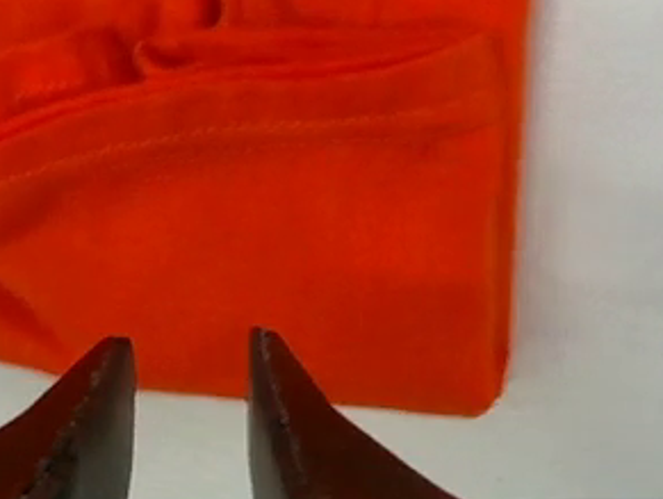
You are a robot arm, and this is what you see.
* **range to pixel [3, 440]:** 0.095 metres
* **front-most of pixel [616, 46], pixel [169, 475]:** pixel [616, 46]
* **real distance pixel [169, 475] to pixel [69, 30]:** 0.130 metres
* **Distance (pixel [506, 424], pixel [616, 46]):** 0.093 metres
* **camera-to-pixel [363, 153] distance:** 0.206 metres
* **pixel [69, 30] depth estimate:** 0.224 metres
